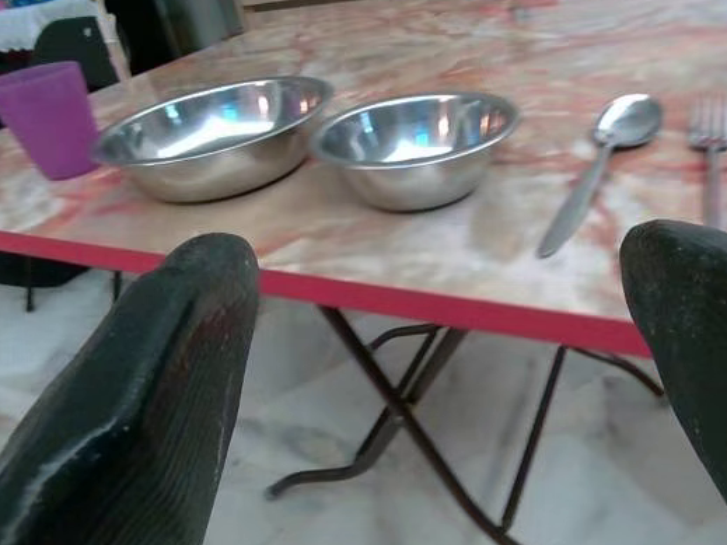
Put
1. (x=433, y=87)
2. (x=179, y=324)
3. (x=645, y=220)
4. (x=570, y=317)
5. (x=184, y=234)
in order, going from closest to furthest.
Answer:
(x=179, y=324) → (x=570, y=317) → (x=645, y=220) → (x=184, y=234) → (x=433, y=87)

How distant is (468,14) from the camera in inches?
31.31

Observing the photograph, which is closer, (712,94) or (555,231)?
(555,231)

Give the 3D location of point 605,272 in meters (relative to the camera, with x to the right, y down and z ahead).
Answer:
(0.101, 0.000, 0.229)

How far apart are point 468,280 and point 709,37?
17.21 inches

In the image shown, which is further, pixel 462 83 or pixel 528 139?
pixel 462 83

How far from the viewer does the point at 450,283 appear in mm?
244

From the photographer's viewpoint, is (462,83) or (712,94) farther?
(462,83)

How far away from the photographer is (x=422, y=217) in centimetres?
29.7

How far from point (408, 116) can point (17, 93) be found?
1.004ft

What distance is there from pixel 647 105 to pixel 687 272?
31.3 cm

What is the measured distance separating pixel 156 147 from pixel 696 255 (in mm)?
426

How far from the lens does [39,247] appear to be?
0.399 metres

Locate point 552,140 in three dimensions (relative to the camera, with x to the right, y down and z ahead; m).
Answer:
(0.119, -0.083, 0.352)

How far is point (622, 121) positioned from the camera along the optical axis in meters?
0.335

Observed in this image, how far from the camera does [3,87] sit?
443 millimetres

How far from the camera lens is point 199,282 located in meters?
0.074

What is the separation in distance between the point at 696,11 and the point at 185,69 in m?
0.625

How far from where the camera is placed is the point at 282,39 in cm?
84.9

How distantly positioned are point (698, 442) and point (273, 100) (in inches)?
15.72

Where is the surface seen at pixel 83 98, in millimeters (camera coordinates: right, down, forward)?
(-233, -144, 482)

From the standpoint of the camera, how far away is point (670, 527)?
0.876 metres

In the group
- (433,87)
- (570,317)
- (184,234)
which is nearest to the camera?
(570,317)
